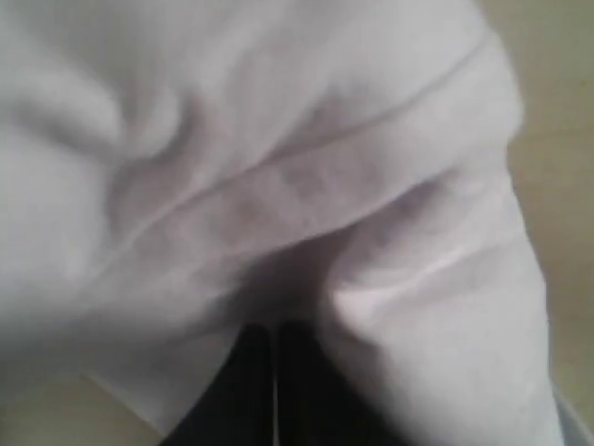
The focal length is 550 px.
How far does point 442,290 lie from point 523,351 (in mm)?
20

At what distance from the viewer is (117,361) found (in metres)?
0.122

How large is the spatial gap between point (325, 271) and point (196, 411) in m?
0.042

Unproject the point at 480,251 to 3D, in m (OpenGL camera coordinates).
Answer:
(0.037, -0.006, -0.112)

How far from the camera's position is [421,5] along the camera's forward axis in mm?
107

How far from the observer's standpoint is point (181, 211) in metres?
0.113

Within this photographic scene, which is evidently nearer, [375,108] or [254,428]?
[254,428]

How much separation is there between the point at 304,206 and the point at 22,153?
0.059 m

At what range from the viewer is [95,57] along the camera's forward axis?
0.110 metres

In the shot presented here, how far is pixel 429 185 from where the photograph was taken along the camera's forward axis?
11.0 cm

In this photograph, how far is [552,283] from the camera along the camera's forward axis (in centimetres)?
11.4

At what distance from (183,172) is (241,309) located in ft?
0.104

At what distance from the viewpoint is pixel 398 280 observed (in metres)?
0.111

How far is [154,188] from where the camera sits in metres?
0.113

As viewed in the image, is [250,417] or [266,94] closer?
[250,417]

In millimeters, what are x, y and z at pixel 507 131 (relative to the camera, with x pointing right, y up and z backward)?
(42, 18, -111)

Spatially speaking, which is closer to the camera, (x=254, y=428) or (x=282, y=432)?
(x=254, y=428)

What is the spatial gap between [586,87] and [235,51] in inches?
2.65

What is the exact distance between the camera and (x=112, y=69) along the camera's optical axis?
0.110 m

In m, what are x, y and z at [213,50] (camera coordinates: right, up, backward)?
(-0.017, 0.034, -0.108)

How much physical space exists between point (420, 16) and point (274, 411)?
0.262 feet
